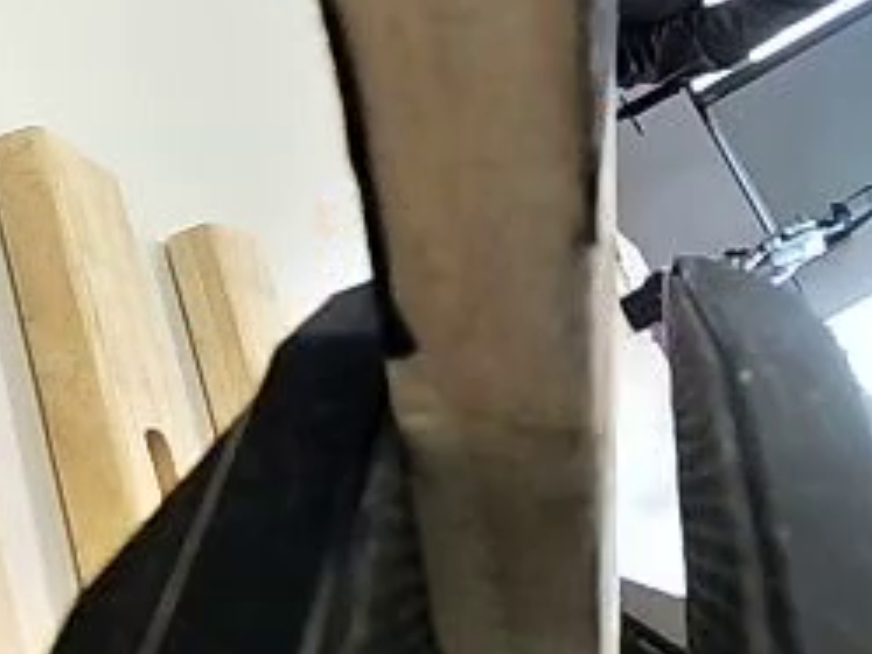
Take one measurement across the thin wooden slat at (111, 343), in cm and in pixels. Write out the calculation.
Physical span ≈ 3.5 cm
Opposite edges: (32, 361), (162, 332)
Span in the image = sqrt((162 - 32)^2 + (361 - 332)^2) = 133 px
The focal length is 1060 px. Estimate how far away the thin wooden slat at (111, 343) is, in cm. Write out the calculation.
Depth = focal length * physical span / span in the image = 1060 * 3.5 / 133 = 27.9 cm
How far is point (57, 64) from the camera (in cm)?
37.5
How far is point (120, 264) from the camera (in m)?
0.308
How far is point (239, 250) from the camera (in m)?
0.382
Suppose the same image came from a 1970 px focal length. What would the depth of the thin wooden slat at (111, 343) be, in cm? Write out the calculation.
Depth = focal length * physical span / span in the image = 1970 * 3.5 / 133 = 51.8 cm
